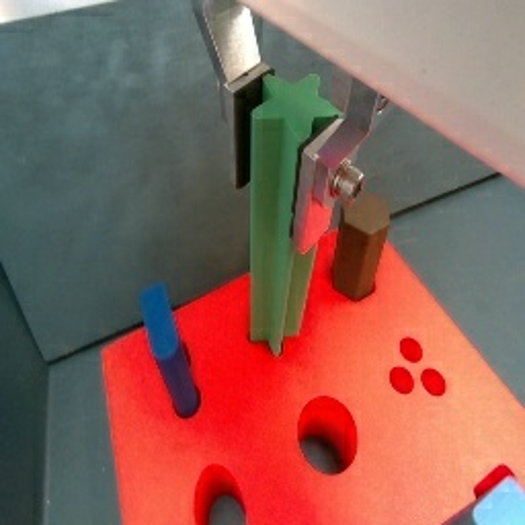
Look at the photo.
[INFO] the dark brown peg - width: 3.1 cm
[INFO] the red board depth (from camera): 18.6 cm
